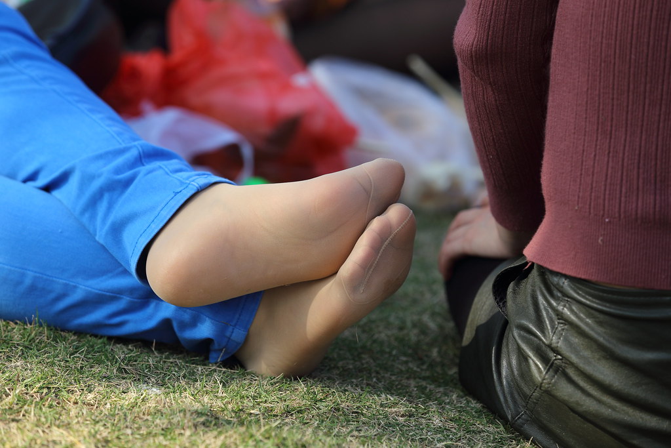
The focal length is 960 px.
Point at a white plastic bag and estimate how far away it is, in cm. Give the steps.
Position in the image: (405, 131)
Edges: (319, 58), (475, 195)
Size in the image = √((475 − 319)² + (195 − 58)²) = 208 px
True size ≈ 26.0 cm
Distance from the camera = focal length × true size / size in the image = 960 × 26.0 / 208 = 120.0 cm
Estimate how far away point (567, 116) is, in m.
0.560
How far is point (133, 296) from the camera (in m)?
0.655
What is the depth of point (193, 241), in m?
0.601
